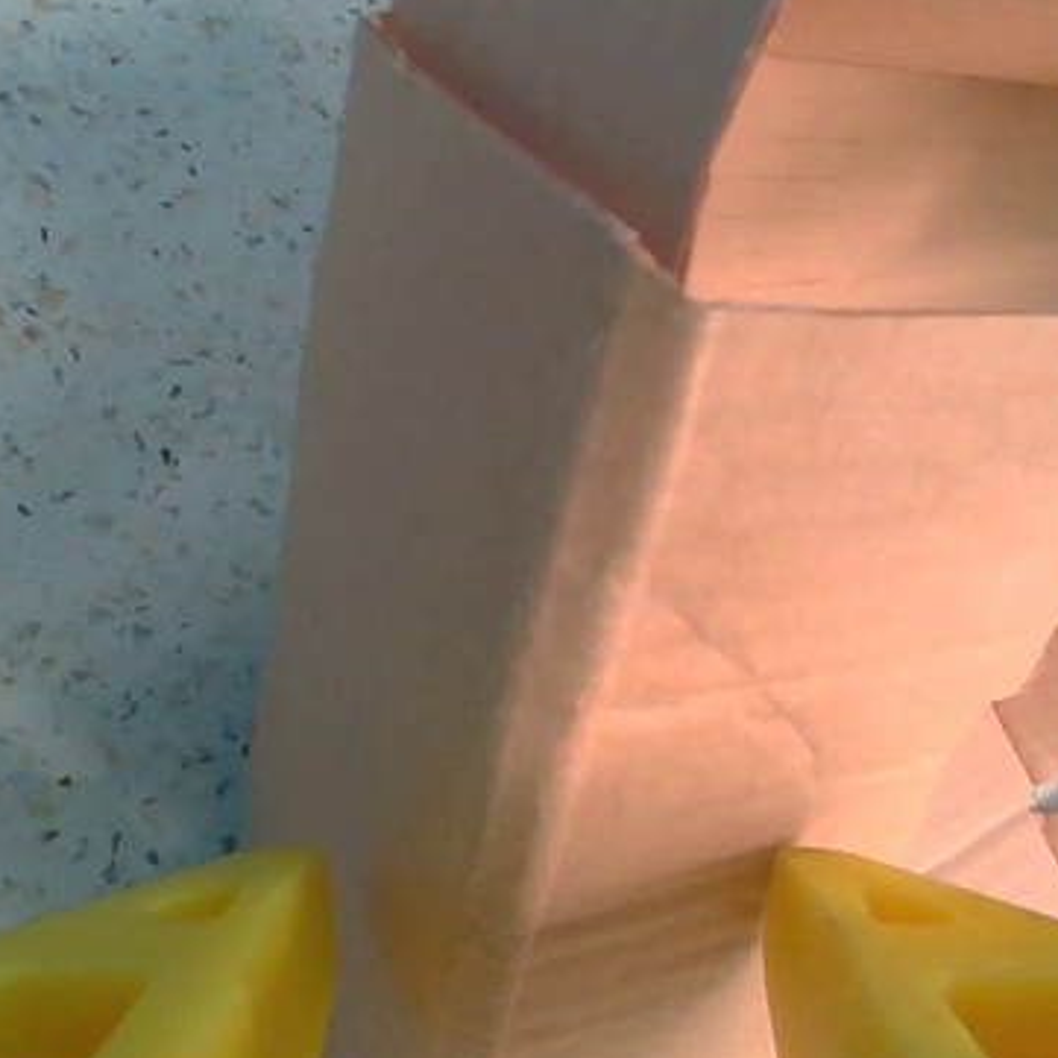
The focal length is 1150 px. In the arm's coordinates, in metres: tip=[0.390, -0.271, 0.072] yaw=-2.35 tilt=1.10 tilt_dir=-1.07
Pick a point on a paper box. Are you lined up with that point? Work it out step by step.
Paper box: at (731, 432)
Where the gripper would land, going straight down: (548, 907)
Offset right in the picture ≈ -0.013 m, after correcting for the viewing angle (in raw pixels, the point is right of the landing spot)
Offset up in the picture ≈ 0.016 m
Picture right, in the arm's axes = (cos(yaw), sin(yaw)) = (cos(-2.35), sin(-2.35)) = (-0.703, -0.711)
Picture up, in the arm's axes = (-sin(yaw), cos(yaw)) = (0.711, -0.703)
Move = offset right · picture right + offset up · picture up = -0.013 · (-0.703, -0.711) + 0.016 · (0.711, -0.703) = (0.021, -0.002) m
New position = tip + move = (0.390, -0.271) + (0.021, -0.002) = (0.411, -0.273) m
Length of the move = √(0.021² + (-0.002)²) = 0.021 m
Lined up (within 0.02 m)? 0.021 ≥ 0.02, so no
